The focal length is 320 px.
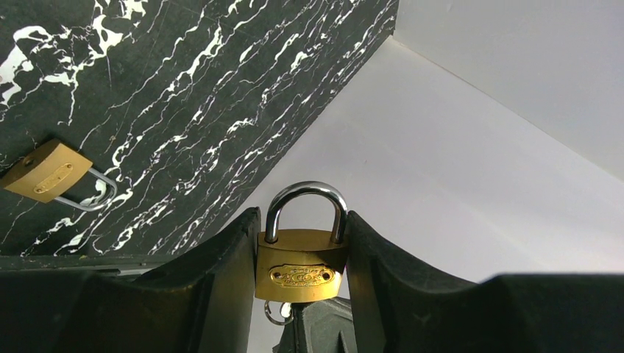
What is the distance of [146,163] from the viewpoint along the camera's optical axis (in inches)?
15.72

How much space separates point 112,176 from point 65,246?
0.359 feet

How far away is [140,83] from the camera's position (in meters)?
0.316

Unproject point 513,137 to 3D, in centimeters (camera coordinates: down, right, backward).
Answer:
(-9.2, 45.8, -69.8)

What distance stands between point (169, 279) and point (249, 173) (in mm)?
593

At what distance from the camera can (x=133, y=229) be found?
0.466m

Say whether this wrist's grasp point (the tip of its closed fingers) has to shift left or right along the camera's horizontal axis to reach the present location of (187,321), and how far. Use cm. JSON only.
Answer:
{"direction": "left", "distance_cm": 2.0}

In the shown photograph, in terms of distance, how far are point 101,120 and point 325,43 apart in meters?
0.382

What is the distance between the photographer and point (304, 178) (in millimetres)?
752

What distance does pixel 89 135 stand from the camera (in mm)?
310

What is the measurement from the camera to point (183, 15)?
304 millimetres

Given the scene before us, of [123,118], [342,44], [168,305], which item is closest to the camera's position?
[168,305]

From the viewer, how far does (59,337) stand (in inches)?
1.31

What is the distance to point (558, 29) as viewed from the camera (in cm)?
50.0

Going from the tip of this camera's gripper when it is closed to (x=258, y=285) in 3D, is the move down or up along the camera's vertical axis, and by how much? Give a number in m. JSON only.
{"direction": "down", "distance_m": 0.026}

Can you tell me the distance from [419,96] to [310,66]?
12.62 inches

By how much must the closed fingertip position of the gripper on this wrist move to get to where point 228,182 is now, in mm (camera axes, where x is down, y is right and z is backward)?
(-12, -146, -460)

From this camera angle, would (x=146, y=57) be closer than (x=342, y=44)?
Yes

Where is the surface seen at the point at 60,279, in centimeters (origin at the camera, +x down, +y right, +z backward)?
(1.1, -2.6, -3.4)

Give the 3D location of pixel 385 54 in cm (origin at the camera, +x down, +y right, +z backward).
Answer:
(-31.4, 19.9, -79.1)

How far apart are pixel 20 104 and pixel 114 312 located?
29.3 cm

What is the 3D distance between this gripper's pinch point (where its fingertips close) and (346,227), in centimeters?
2.5

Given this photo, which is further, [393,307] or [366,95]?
[366,95]

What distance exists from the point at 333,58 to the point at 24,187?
512 mm

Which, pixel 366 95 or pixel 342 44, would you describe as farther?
pixel 366 95

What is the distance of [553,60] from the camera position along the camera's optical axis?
548 mm

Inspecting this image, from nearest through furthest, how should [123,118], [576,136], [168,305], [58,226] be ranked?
[168,305]
[123,118]
[58,226]
[576,136]
